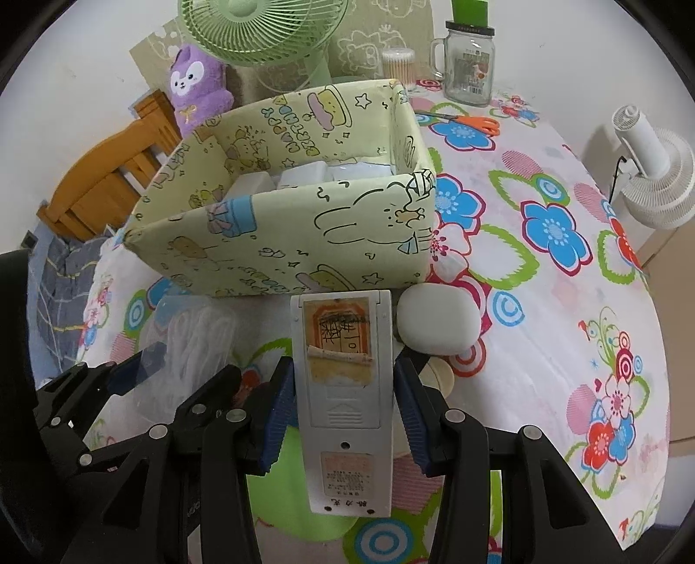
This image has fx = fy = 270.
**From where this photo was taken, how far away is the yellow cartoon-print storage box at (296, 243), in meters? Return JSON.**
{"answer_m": 0.135}

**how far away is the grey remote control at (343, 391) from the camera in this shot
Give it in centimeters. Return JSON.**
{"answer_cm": 10.7}

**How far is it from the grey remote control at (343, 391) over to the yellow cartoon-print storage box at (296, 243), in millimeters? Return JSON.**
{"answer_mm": 77}

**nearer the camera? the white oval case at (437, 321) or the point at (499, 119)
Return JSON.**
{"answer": "white oval case at (437, 321)"}

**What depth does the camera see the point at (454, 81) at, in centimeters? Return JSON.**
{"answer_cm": 27.7}

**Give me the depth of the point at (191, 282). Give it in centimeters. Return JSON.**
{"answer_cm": 18.2}

